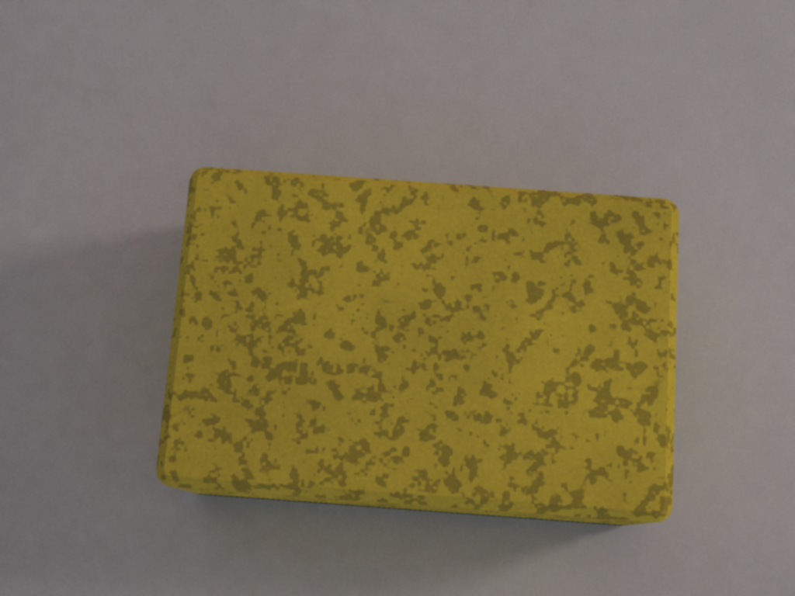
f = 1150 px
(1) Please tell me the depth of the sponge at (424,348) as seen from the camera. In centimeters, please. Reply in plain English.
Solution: The camera sees the sponge at (424,348) at a depth of 23.5 cm.
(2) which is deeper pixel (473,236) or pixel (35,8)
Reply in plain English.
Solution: Comparing how far pixel (473,236) and pixel (35,8) are from the camera, the farther is pixel (35,8).
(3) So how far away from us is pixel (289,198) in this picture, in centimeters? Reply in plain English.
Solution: Pixel (289,198) sits 24.2 cm from the camera.
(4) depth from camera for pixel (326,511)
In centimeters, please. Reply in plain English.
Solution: In this image, the depth of pixel (326,511) is roughly 26.7 cm.
